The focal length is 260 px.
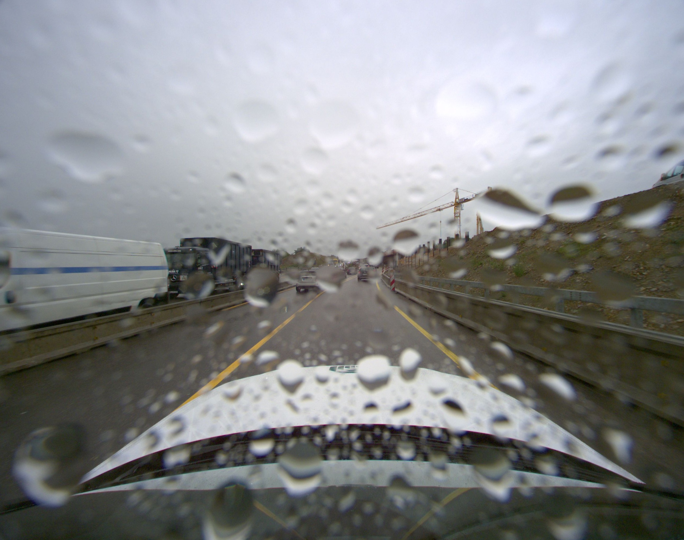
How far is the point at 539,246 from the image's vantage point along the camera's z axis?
1423 centimetres

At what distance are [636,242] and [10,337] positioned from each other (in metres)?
16.8

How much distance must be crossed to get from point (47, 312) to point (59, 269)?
891 millimetres

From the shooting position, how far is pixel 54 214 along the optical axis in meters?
5.21

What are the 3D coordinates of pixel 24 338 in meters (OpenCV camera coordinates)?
(-5.16, 1.11, 4.10)

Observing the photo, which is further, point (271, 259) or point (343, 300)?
point (271, 259)

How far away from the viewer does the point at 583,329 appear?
3404 millimetres

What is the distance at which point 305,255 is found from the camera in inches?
682

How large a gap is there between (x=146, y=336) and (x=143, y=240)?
2.99 meters

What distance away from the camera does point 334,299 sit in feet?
43.9

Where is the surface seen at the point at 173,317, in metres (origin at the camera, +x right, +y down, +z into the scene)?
(-5.20, 1.44, 7.68)

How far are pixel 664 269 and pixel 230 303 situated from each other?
583 inches

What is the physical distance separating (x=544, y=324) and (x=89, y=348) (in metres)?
8.47

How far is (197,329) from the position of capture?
6943 millimetres

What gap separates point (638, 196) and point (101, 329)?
21213 mm

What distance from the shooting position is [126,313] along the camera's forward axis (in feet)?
22.2

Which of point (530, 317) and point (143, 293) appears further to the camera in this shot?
point (143, 293)

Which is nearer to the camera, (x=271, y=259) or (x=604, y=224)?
(x=604, y=224)

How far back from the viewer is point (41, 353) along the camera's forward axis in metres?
4.34

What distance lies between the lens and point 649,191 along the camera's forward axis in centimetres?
1233

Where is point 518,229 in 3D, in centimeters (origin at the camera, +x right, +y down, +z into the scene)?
(1340, -301, 1998)

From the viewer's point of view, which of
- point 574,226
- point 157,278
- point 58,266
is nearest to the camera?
point 58,266

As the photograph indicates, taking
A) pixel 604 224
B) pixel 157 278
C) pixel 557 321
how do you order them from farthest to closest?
pixel 604 224
pixel 157 278
pixel 557 321
